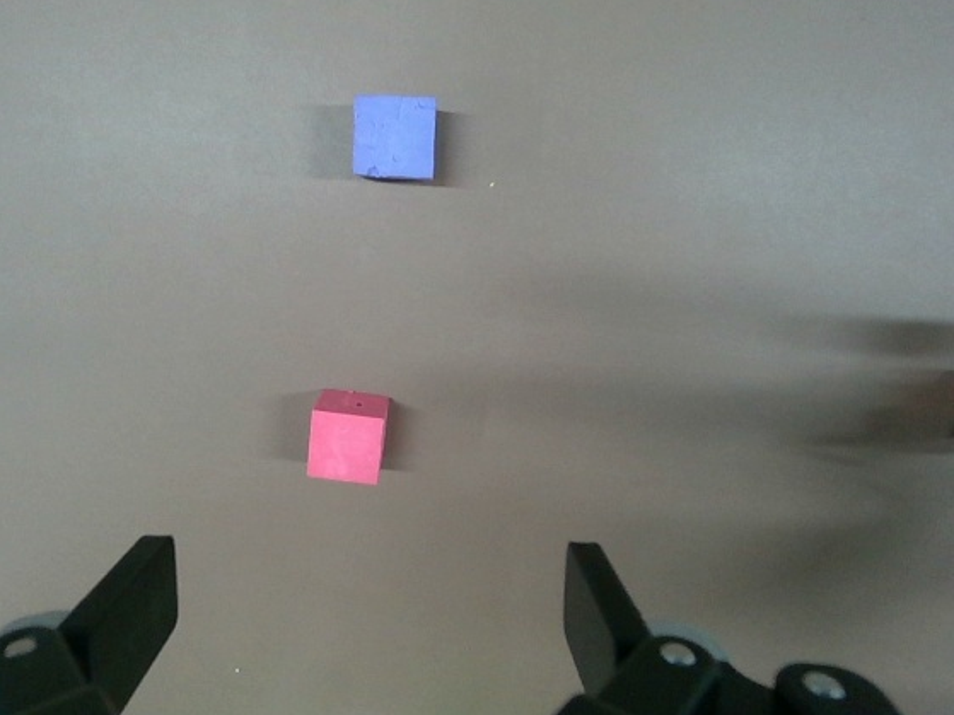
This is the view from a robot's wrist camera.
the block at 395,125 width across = 0.060 m.
